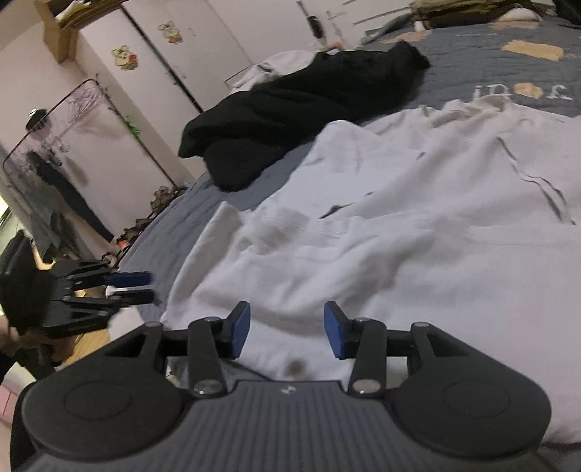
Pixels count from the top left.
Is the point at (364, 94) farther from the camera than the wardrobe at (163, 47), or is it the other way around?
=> wardrobe at (163, 47)
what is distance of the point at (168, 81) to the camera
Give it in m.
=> 1.655
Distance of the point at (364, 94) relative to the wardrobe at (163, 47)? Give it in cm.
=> 203.0
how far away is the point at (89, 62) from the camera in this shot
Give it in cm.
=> 131.9
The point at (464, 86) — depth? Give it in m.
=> 0.361
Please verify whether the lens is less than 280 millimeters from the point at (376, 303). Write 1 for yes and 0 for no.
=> 1
